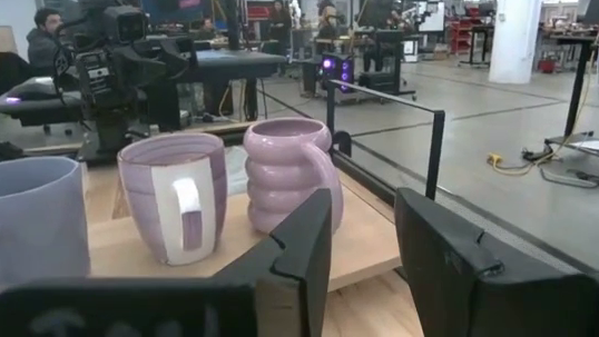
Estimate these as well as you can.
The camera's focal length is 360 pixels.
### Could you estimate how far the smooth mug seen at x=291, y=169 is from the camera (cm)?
Roughly 33.2 centimeters

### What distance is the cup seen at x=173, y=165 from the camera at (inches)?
Roughly 10.9 inches

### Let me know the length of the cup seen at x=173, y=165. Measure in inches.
Roughly 4.7 inches

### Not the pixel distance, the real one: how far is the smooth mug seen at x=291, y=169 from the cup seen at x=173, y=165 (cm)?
Roughly 10.1 centimeters

